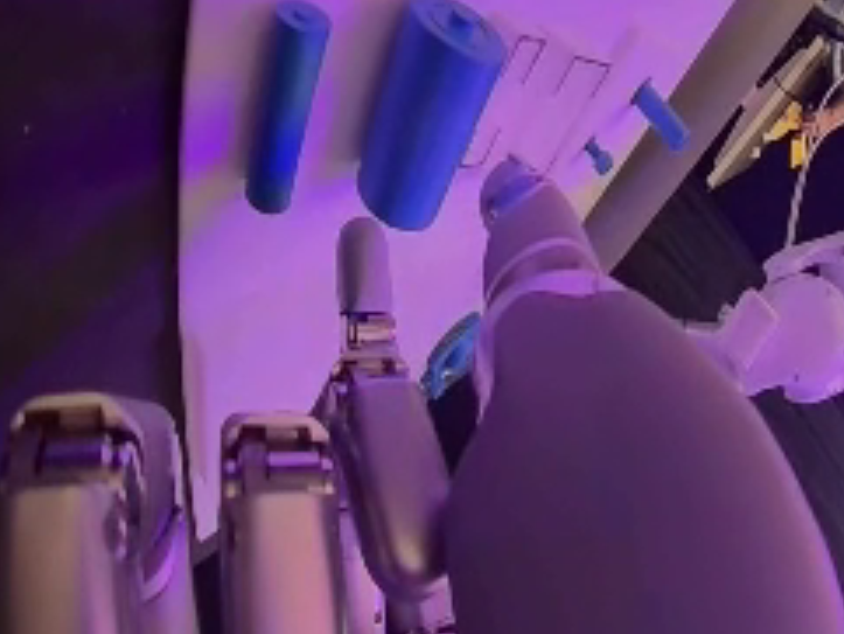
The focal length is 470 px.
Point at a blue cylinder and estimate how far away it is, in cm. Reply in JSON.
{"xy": [446, 61], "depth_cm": 11.9}
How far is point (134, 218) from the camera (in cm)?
11.4
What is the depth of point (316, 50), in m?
0.10
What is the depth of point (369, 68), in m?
0.14
